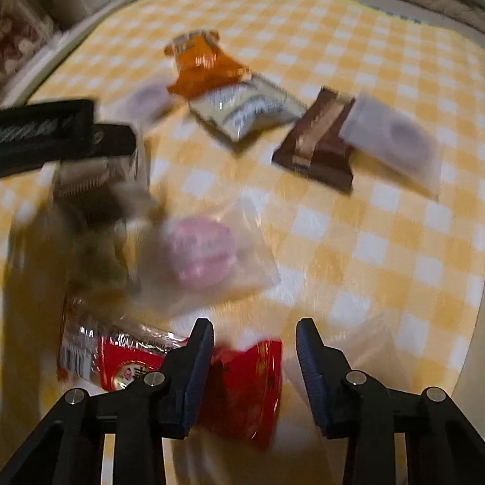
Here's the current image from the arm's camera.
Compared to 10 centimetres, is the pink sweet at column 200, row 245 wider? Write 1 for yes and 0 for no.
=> 0
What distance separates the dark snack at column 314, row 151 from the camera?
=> Roughly 6.4 inches
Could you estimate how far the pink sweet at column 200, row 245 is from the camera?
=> Roughly 6.2 inches
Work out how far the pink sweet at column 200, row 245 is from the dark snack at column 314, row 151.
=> Roughly 3.6 inches
